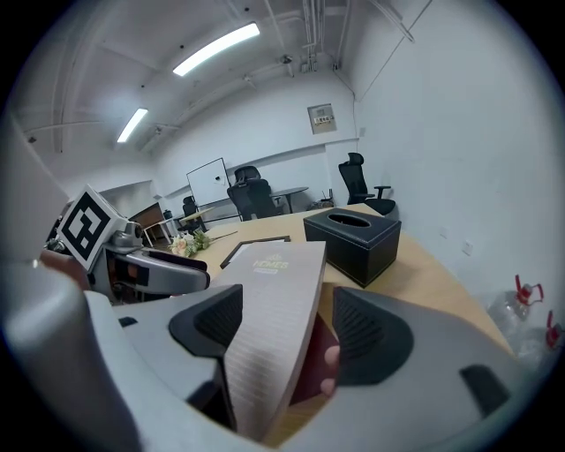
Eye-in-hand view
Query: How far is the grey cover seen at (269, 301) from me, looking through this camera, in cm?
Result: 14.3 centimeters.
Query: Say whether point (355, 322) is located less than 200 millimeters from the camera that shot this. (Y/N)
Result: Y.
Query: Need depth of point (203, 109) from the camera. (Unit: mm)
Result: 2220 millimeters.
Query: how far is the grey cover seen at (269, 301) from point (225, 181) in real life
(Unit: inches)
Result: 117.9 inches.
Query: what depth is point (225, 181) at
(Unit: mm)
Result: 2645 millimeters.
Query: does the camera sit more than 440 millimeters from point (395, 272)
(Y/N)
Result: N.
